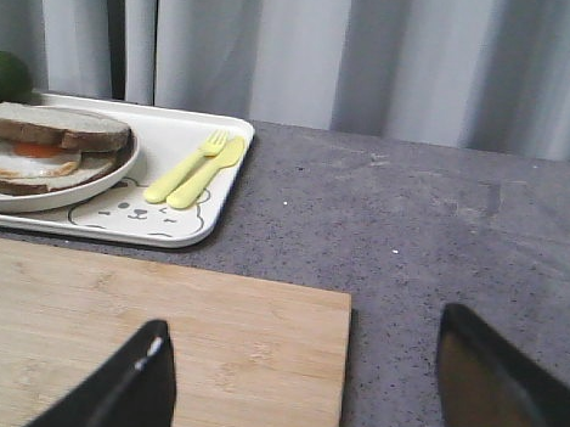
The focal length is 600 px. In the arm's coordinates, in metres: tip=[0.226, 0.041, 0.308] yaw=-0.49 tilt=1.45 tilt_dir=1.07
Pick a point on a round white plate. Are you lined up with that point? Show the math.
Round white plate: pixel (55, 201)
Where the gripper would land if it went straight down: below the image
Error right in the image ≈ -0.201 m
Error up in the image ≈ 0.358 m
Image right, in the arm's axes = (cos(yaw), sin(yaw)) = (cos(-0.49), sin(-0.49)) = (0.882, -0.471)
Image up, in the arm's axes = (-sin(yaw), cos(yaw)) = (0.471, 0.882)
Move = error right * image right + error up * image up = -0.201 * (0.882, -0.471) + 0.358 * (0.471, 0.882) = (-0.009, 0.410) m
Target = tip + move = (0.226, 0.041) + (-0.009, 0.410) = (0.217, 0.451) m
Length of the move = sqrt((-0.009)^2 + 0.410^2) = 0.410 m
Lined up (within 0.02 m)? 0.410 >= 0.02, so no
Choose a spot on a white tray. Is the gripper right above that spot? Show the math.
White tray: pixel (117, 215)
Where the gripper would land if it went straight down: below the image
Error right in the image ≈ -0.153 m
Error up in the image ≈ 0.363 m
Image right, in the arm's axes = (cos(yaw), sin(yaw)) = (cos(-0.49), sin(-0.49)) = (0.882, -0.471)
Image up, in the arm's axes = (-sin(yaw), cos(yaw)) = (0.471, 0.882)
Move = error right * image right + error up * image up = -0.153 * (0.882, -0.471) + 0.363 * (0.471, 0.882) = (0.036, 0.392) m
Target = tip + move = (0.226, 0.041) + (0.036, 0.392) = (0.262, 0.433) m
Length of the move = sqrt(0.036^2 + 0.392^2) = 0.394 m
Lined up (within 0.02 m)? 0.394 >= 0.02, so no
